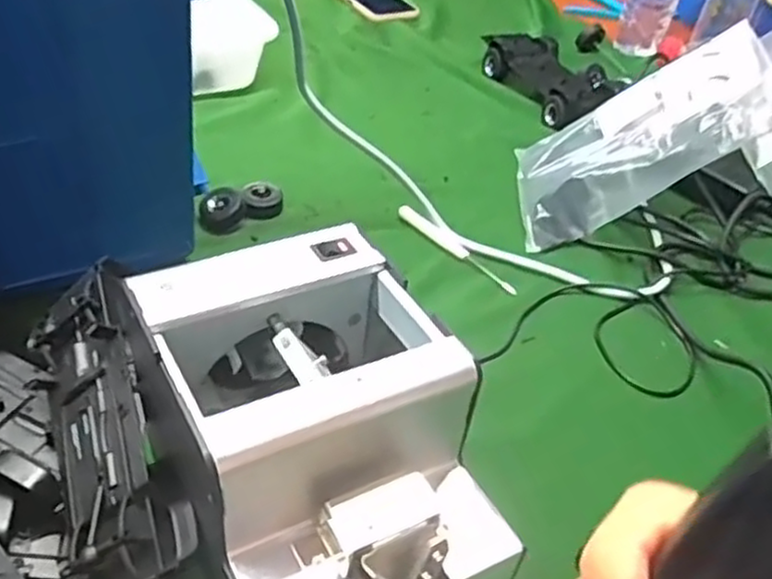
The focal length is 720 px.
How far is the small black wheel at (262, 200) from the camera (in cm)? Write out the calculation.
Edges: (242, 200), (283, 200)
Physical size ≈ 3.7 cm
Size in the image = 283 − 242 = 41 px
Distance = focal length × physical size / size in the image = 720 × 3.7 / 41 = 65.0 cm
